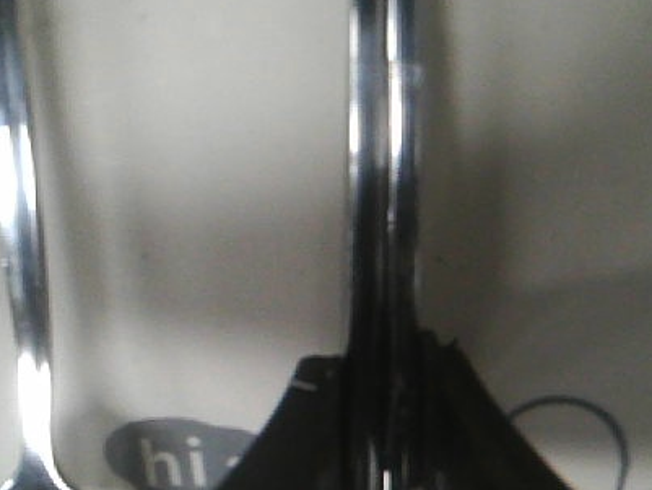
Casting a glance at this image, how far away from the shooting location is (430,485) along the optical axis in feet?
0.341

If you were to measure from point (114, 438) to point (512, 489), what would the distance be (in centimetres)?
8.8

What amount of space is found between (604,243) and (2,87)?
9.3 centimetres

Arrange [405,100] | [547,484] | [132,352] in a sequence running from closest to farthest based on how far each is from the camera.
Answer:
[547,484], [405,100], [132,352]

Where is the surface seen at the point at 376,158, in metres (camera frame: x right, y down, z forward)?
(0.007, -0.013, 0.118)

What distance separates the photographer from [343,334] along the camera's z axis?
13.1 cm

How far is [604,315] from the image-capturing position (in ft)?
0.411

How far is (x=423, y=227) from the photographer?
12.4 centimetres

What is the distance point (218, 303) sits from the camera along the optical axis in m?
0.133

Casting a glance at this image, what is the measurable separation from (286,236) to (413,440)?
3.7 cm

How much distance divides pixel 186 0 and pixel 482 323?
67 millimetres

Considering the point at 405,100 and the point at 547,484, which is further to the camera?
the point at 405,100

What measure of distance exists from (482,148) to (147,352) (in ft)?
0.215

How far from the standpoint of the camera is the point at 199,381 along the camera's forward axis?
139 mm

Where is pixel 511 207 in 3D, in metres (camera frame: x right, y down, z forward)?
(0.028, -0.006, 0.121)

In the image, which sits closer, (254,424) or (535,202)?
(535,202)

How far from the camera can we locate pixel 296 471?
0.275 ft

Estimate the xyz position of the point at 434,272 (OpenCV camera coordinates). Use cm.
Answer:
(1.7, 0.4, 12.6)

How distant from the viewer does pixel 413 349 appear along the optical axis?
12.4 cm

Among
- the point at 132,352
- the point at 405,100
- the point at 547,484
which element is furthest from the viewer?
the point at 132,352

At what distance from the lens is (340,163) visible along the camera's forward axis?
0.121 m
